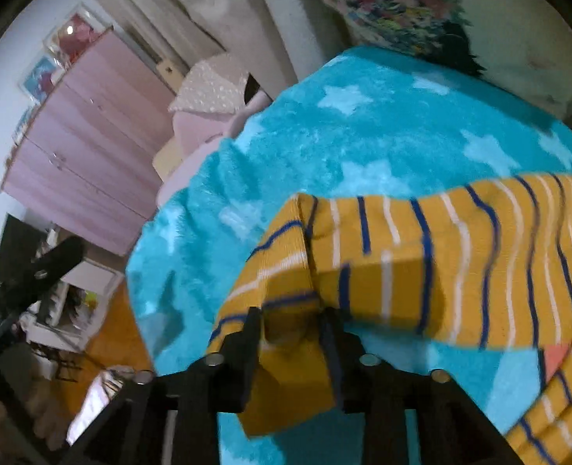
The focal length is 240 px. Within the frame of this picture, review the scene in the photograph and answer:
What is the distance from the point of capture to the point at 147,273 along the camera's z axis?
0.767 feet

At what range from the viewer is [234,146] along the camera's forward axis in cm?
24.7

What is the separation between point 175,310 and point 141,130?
149.1cm

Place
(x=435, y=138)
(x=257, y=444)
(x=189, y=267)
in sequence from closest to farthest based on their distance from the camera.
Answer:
(x=257, y=444), (x=435, y=138), (x=189, y=267)

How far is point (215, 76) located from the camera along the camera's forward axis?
2.624ft

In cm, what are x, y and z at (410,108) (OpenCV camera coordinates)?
(11.8, -12.2, 18.6)

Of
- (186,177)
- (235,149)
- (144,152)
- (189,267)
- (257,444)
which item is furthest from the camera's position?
(144,152)

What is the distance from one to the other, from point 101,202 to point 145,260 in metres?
1.518

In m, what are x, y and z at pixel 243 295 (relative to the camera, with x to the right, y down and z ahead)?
(-0.026, 0.037, 0.138)

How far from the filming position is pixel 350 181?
0.178 meters

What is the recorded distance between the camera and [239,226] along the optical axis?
202 millimetres

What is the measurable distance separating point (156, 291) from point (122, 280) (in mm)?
1884

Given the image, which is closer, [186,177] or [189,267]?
[189,267]

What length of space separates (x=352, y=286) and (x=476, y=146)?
162 millimetres

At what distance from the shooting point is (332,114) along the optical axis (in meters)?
0.215

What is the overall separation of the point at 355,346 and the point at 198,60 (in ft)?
3.917

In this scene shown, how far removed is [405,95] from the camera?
19.5cm

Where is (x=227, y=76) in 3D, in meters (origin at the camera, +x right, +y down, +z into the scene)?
(-0.227, -0.611, 0.771)

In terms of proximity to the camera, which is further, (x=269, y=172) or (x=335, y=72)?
(x=335, y=72)

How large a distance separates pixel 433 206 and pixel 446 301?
0.174 feet

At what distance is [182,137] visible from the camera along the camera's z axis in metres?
0.910

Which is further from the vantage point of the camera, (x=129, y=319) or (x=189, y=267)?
(x=129, y=319)

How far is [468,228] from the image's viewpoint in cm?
9.3
